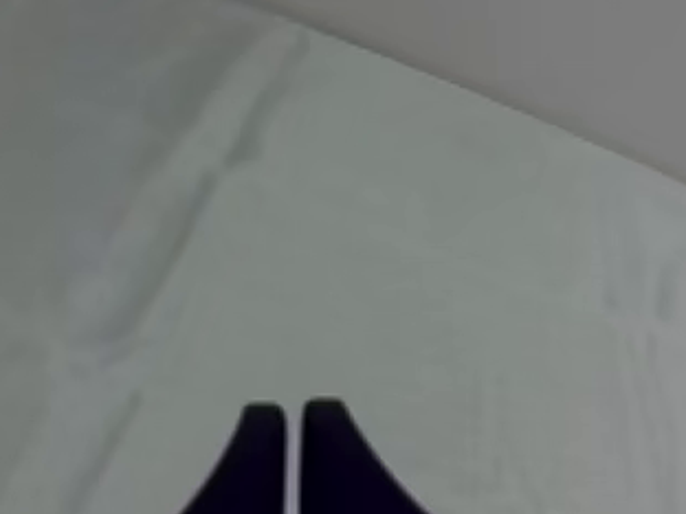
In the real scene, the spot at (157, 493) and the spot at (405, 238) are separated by 0.235 metres, point to point.
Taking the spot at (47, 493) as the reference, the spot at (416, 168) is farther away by 0.258 metres.
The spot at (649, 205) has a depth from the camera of 0.636 metres.
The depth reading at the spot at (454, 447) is 0.388 metres.
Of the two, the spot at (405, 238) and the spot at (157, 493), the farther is the spot at (405, 238).
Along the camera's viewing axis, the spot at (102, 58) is 0.535 metres out.
